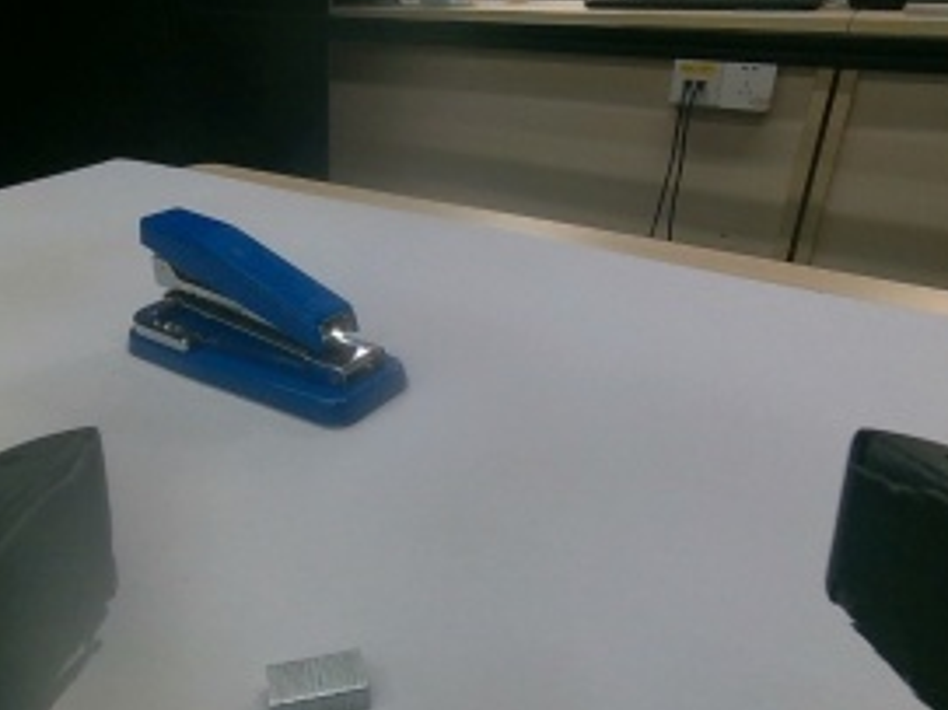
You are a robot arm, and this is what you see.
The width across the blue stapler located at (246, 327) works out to 58 mm.
